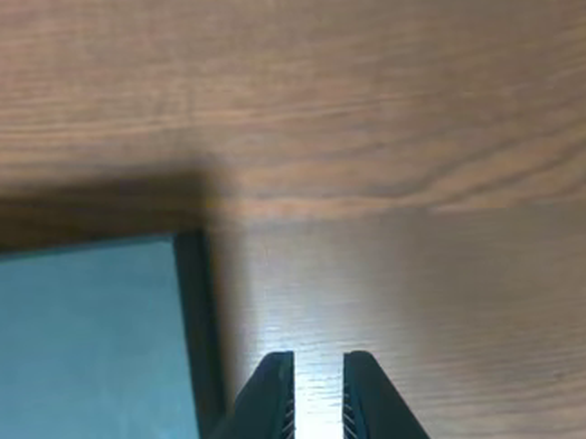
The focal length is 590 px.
The depth at point 203,176 is 0.440 m.
Along the camera's viewing axis, point 536,208 is 0.417 m out.
Between point 219,279 and point 125,373, the greater distance from the camera belongs to point 219,279.
Point 456,385 lies at a distance from point 125,373 of about 0.230 m.
The distance from the camera to point 56,412 comes out to 0.371 m.
